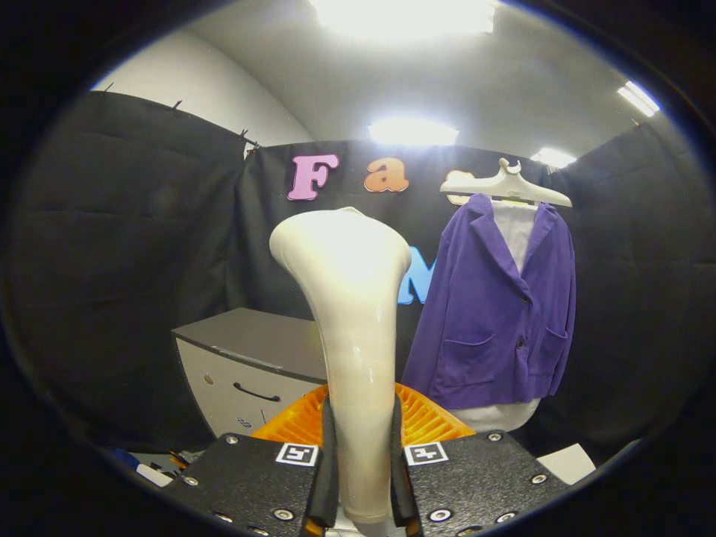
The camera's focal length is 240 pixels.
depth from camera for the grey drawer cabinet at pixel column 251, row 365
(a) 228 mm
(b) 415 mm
(b)
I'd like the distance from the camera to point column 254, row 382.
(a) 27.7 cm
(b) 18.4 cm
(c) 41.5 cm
(c)
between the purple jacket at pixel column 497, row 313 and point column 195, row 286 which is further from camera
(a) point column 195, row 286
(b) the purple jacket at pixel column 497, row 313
(a)
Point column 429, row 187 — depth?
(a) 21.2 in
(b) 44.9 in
(b)
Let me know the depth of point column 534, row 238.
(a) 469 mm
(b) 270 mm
(a)
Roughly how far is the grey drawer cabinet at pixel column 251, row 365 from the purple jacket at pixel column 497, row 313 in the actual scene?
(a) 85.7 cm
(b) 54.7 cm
(b)
